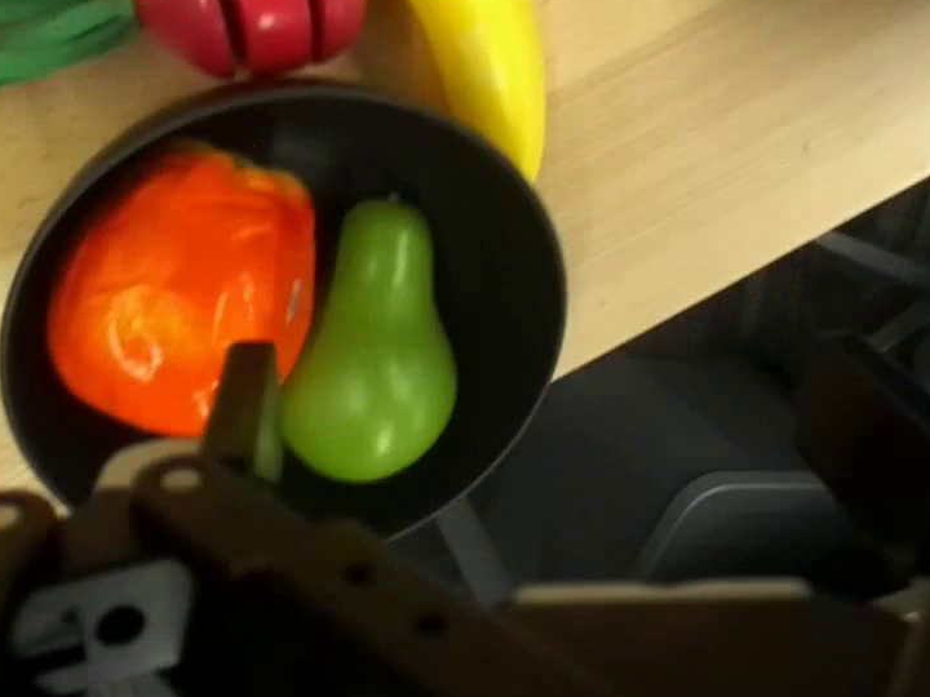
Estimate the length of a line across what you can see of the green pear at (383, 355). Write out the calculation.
Real span ≈ 8.6 cm
Edge pixels: (338, 479), (428, 233)
Span in the image = √((428 − 338)² + (479 − 233)²) = 262 px
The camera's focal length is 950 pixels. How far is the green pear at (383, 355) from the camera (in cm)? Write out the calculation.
Depth = focal length × real span / span in the image = 950 × 8.6 / 262 = 31.2 cm
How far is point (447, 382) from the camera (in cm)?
31.6
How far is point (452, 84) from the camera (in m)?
0.280
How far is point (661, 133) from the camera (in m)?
0.340
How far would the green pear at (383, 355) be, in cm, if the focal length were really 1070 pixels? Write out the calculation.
Depth = focal length × real span / span in the image = 1070 × 8.6 / 262 = 35.1 cm
